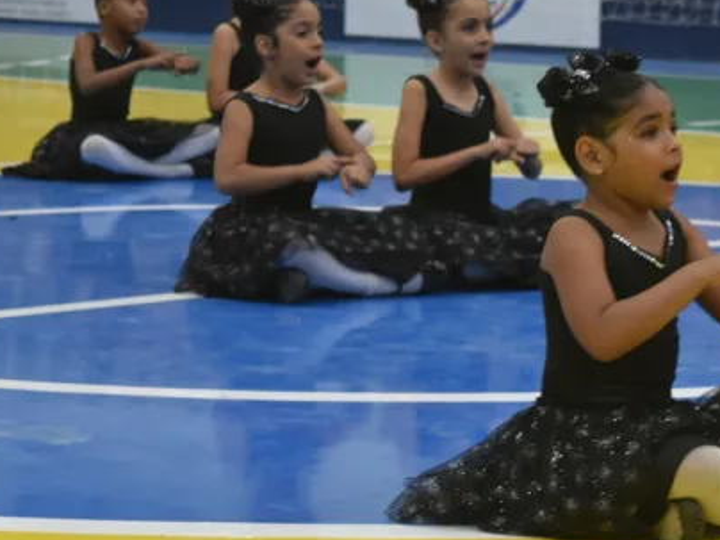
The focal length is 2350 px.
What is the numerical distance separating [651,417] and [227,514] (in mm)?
865

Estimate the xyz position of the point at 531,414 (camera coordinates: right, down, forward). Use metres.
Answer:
(0.35, 0.29, 4.75)

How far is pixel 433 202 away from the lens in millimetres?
7974

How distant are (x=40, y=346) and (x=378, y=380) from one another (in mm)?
1044

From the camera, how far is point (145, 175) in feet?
35.1

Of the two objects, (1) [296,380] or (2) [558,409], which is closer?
(2) [558,409]

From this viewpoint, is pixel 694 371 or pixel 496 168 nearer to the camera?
pixel 694 371

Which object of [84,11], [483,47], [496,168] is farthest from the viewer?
[84,11]

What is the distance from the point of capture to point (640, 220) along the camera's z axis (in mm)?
4788

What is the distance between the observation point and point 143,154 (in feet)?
35.2

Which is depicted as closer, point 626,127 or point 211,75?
point 626,127

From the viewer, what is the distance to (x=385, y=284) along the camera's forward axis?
7613mm

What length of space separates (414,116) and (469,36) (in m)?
0.34

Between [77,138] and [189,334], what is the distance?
3.91 metres

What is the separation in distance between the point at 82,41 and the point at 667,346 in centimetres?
658

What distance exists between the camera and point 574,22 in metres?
17.4

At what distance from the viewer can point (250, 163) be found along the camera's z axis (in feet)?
25.3

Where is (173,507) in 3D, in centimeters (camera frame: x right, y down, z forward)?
(-38, 48, 478)

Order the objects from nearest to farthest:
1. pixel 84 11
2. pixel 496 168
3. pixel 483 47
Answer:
pixel 483 47 < pixel 496 168 < pixel 84 11

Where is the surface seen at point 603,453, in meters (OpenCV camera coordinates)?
(0.47, 0.35, 4.54)

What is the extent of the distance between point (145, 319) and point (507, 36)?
36.3 ft

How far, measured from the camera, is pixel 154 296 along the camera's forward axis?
7512 mm

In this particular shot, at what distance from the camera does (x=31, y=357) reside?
253 inches
